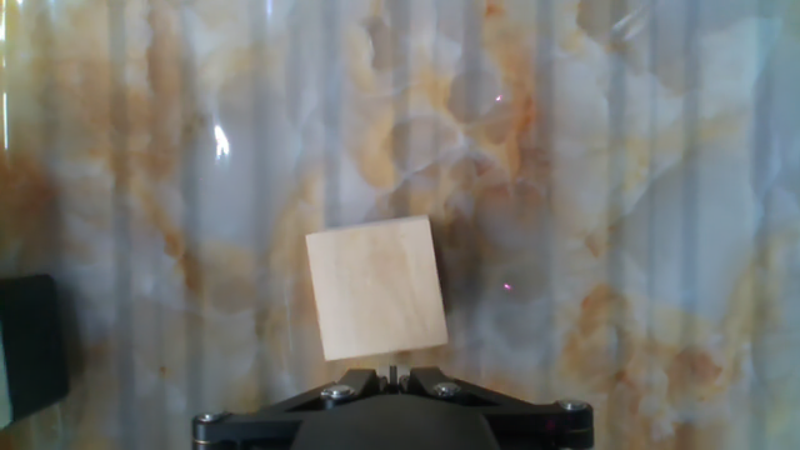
distance camera the cube
In centimeters, please. No need to be exact. Number only.
26

Quick check: width of the cube? In centimeters, please. No need to be exact. Number only.
6

